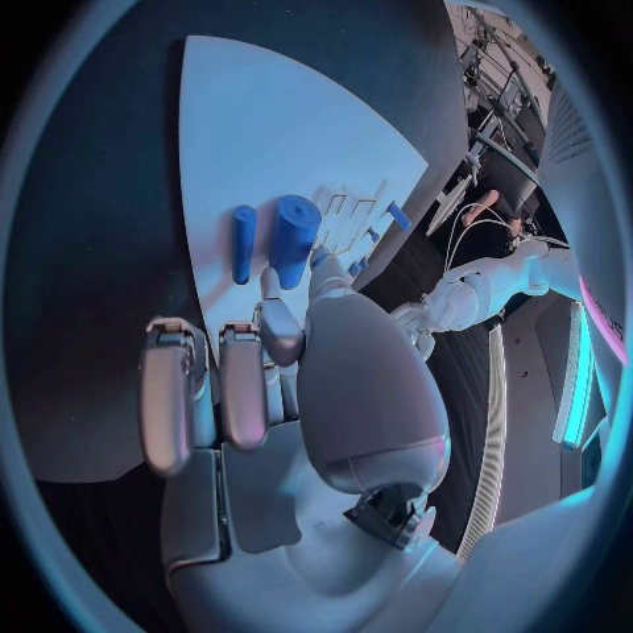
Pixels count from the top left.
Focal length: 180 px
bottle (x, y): Not in frame
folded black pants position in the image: No folded black pants in view
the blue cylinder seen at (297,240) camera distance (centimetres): 11.8
